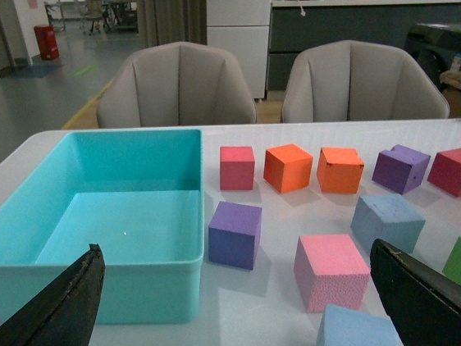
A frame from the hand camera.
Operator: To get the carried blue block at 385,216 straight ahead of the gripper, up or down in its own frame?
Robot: It's down in the gripper's frame.
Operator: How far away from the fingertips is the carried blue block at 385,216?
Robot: My estimate: 15.2 inches.
